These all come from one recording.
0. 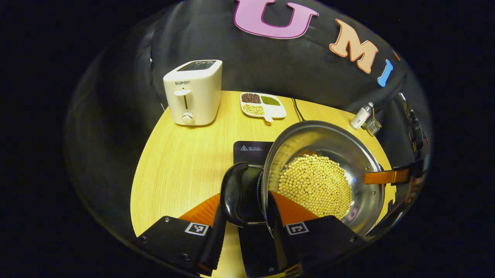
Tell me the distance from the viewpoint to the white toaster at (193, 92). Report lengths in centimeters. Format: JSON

{"result_cm": 21.8}

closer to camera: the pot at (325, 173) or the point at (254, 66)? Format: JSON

{"result": "pot at (325, 173)"}

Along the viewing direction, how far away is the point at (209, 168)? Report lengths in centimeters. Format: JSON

{"result_cm": 23.4}

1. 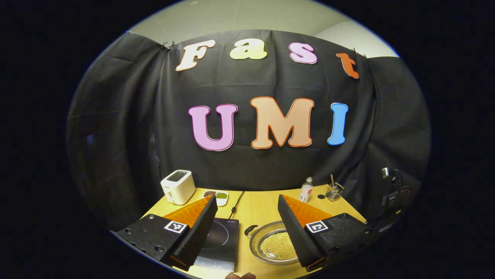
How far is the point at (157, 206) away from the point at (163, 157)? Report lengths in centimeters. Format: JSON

{"result_cm": 37.8}

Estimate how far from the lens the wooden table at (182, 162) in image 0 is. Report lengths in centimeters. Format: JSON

{"result_cm": 23.1}

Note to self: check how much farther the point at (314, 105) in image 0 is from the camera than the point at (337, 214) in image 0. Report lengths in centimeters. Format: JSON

{"result_cm": 36.4}

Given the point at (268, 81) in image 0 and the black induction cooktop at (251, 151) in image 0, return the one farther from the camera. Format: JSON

{"result": "point at (268, 81) in image 0"}

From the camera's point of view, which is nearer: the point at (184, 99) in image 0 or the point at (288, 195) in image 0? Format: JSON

{"result": "point at (288, 195) in image 0"}

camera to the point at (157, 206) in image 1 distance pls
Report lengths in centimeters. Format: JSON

{"result_cm": 45.9}

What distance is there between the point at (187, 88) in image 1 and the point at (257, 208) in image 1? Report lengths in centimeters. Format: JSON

{"result_cm": 87.0}

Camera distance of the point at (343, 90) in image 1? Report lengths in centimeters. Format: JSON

{"result_cm": 53.7}

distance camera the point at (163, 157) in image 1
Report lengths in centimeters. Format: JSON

{"result_cm": 70.3}

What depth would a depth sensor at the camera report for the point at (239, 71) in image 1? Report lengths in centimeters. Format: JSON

{"result_cm": 58.6}

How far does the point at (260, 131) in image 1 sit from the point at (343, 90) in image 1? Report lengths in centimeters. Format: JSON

{"result_cm": 63.3}

